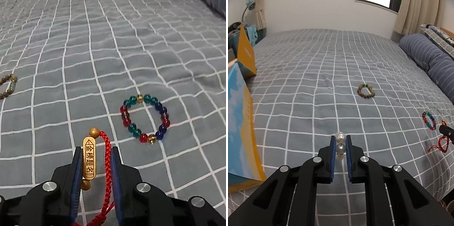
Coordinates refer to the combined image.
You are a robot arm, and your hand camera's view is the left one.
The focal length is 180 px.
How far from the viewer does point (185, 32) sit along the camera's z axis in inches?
13.90

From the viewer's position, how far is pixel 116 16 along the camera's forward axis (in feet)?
1.42

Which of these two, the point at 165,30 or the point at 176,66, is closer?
the point at 176,66

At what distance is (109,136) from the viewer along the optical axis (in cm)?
20.8

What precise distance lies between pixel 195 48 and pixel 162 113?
17.8 cm

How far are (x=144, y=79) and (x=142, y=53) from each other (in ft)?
0.21

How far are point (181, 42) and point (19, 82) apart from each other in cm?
31.0

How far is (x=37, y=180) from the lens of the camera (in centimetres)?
17.3

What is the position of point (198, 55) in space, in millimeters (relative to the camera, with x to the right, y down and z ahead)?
(156, -102, 287)

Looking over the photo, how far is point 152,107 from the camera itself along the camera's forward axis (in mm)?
229

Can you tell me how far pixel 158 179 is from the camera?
0.17 m

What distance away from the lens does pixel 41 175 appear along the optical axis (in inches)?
6.97

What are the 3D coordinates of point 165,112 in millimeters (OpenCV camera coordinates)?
(65, 0, 216)

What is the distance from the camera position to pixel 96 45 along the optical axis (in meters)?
0.33

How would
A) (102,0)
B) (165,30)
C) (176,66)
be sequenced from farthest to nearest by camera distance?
(102,0) > (165,30) > (176,66)

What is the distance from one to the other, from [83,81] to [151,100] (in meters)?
0.10

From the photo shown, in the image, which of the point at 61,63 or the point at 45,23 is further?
the point at 45,23
